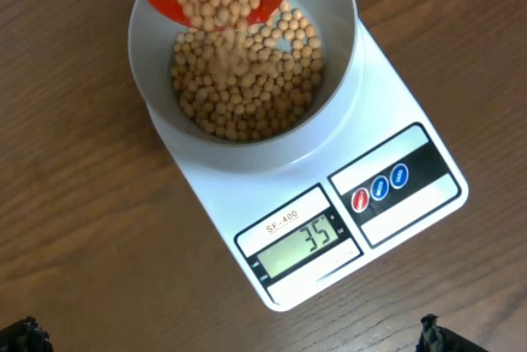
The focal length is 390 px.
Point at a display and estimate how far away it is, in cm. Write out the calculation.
Position in the image: (299, 245)
Endpoints: (264, 266), (331, 226)
Apparent size = √((331 - 264)² + (266 - 226)²) = 78 px
Actual size ≈ 5.1 cm
Depth = focal length × actual size / apparent size = 390 × 5.1 / 78 = 25.5 cm
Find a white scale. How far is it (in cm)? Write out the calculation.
Position in the image: (310, 216)
Endpoints: (209, 216), (410, 94)
Apparent size = √((410 - 209)² + (216 - 94)²) = 235 px
Actual size ≈ 15.1 cm
Depth = focal length × actual size / apparent size = 390 × 15.1 / 235 = 25.1 cm
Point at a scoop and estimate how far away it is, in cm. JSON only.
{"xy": [174, 13], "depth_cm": 18.1}
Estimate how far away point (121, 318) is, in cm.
29.1
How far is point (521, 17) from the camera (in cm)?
25.8
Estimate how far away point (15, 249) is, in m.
0.30
